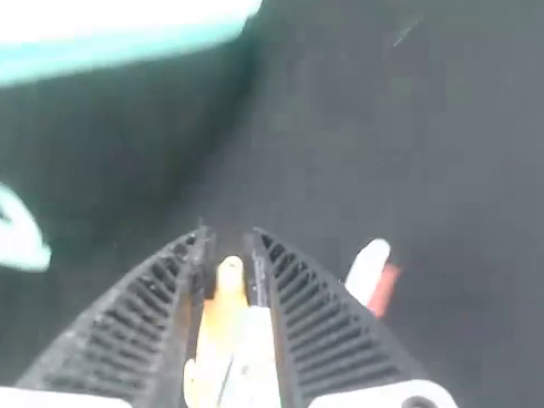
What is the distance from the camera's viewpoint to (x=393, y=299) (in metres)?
0.26

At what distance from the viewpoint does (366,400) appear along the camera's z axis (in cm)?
7.9

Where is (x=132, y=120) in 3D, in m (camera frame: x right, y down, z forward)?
(-0.066, -0.039, 0.234)

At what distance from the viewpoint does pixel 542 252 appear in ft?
0.93

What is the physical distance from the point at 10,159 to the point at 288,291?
16.9cm

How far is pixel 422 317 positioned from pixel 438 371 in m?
0.03

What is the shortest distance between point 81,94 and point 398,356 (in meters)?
0.19

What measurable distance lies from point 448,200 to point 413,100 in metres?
0.06

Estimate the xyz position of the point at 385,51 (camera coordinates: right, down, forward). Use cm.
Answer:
(6.0, -8.1, 26.6)

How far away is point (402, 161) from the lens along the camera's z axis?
0.870 ft

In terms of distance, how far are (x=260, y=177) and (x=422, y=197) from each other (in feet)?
0.29

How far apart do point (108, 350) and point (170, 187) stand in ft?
0.50

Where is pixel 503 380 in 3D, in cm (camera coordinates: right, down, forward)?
(12.1, 9.2, 27.2)

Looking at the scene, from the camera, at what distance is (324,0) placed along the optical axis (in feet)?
0.85

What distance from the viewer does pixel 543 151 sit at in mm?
287

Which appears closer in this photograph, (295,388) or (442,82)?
(295,388)

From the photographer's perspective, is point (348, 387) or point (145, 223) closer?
point (348, 387)

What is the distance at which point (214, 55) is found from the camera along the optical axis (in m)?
0.24

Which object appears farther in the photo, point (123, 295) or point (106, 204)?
point (106, 204)

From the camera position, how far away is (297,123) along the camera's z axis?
0.828 ft

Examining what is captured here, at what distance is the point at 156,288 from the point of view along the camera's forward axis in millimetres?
107
